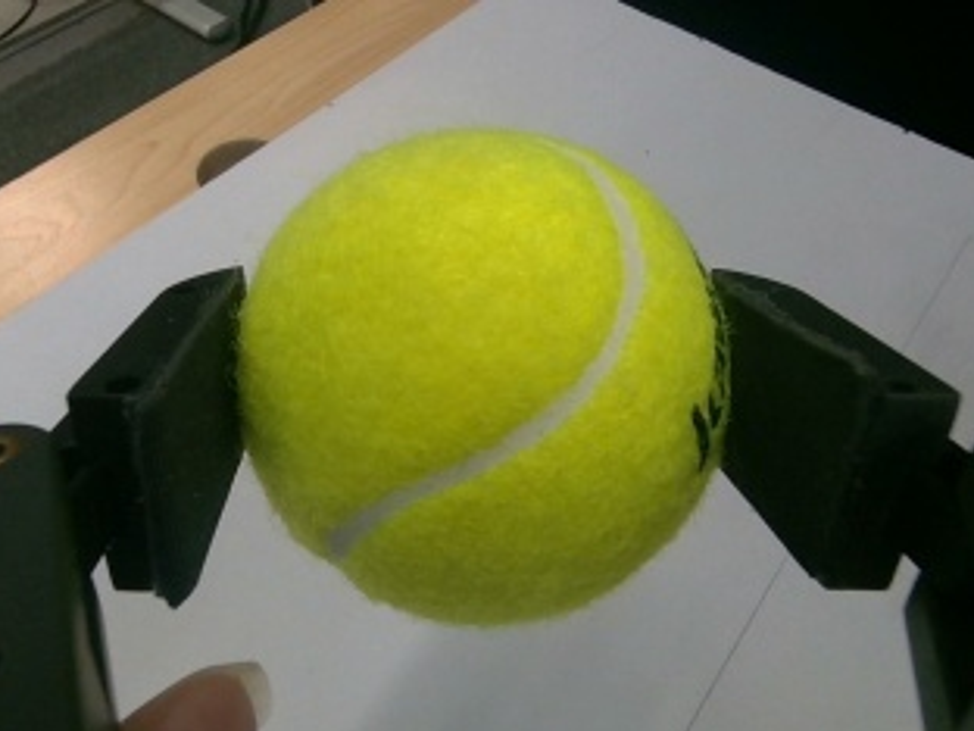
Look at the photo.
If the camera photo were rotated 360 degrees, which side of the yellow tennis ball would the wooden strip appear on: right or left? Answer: left
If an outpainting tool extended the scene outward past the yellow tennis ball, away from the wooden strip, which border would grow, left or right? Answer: right
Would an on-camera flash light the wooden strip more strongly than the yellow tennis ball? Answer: no
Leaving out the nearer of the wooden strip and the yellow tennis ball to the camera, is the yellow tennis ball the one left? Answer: no
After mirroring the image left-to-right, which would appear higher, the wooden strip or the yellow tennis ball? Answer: the wooden strip
